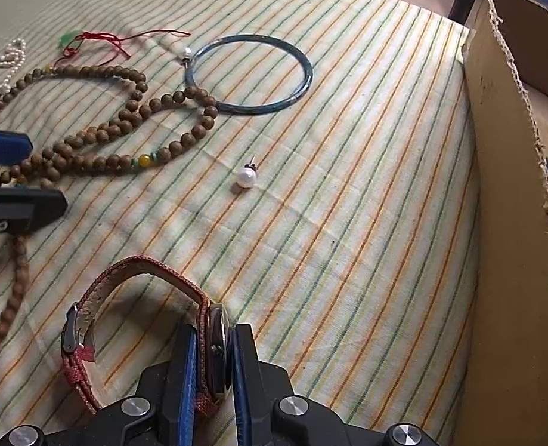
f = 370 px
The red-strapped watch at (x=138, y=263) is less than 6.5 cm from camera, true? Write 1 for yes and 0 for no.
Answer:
0
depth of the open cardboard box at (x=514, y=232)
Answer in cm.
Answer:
11.5
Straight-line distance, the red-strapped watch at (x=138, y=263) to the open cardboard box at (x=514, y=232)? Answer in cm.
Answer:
13.7
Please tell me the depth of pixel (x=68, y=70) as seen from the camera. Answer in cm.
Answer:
18.8
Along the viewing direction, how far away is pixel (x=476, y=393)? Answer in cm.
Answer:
11.1
